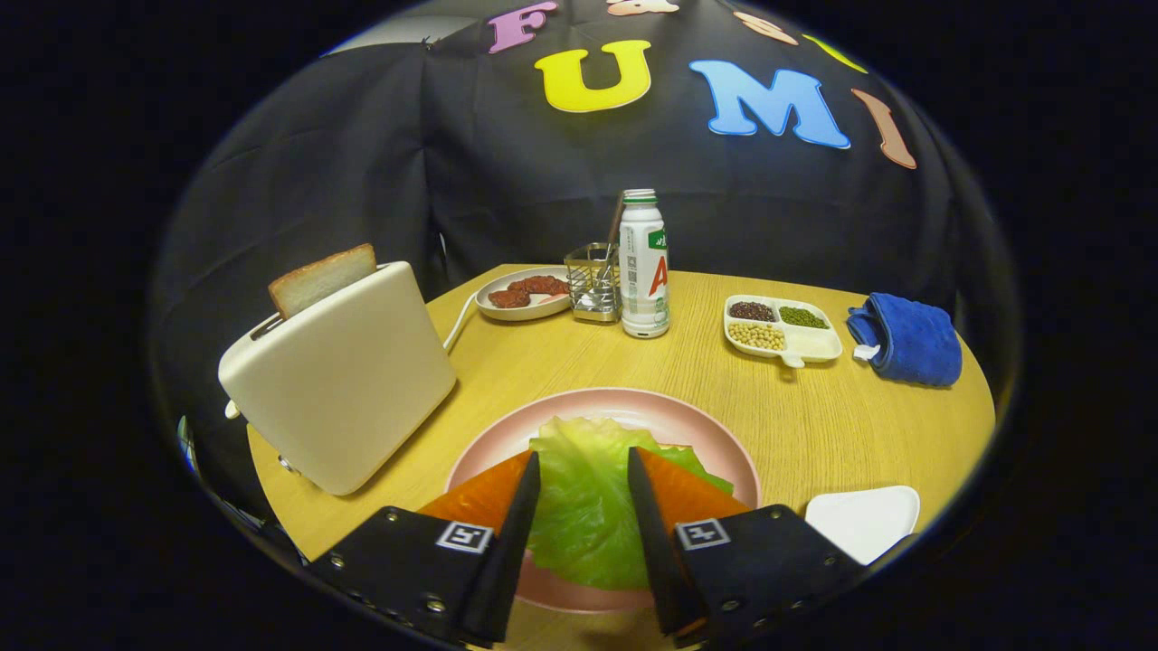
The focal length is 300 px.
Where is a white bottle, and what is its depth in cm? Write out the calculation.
Position in the image: (645, 319)
Endpoints: (620, 264), (668, 262)
Apparent span = sqrt((668 - 620)^2 + (264 - 262)^2) = 48 px
Physical span: about 5.4 cm
Depth = focal length * physical span / apparent span = 300 * 5.4 / 48 = 33.8 cm
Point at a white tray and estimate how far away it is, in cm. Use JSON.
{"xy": [814, 344], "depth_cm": 28.3}
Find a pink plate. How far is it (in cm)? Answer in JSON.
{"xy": [681, 426], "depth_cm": 21.0}
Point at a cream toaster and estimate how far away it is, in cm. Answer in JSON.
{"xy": [336, 376], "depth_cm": 16.1}
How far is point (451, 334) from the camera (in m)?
0.41
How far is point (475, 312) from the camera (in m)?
0.50
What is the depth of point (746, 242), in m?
0.56
